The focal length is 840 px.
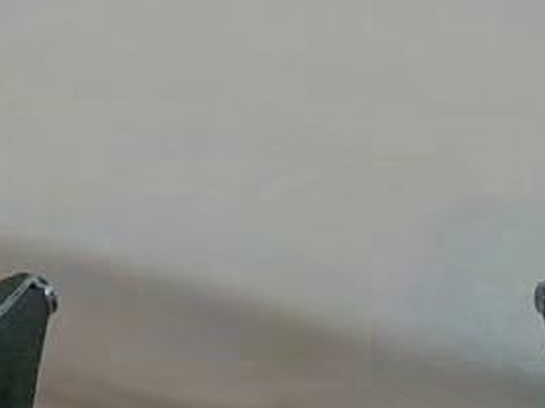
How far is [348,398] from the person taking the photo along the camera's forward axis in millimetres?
212

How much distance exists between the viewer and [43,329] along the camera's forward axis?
0.104 meters

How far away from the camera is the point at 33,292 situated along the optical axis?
0.327 ft

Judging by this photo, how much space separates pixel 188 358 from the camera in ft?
0.704

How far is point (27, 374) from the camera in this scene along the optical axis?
0.097 metres

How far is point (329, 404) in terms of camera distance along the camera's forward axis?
0.215 meters

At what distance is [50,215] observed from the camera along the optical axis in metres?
0.202

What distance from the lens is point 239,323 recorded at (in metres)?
0.206

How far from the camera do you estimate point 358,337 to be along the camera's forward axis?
201 mm
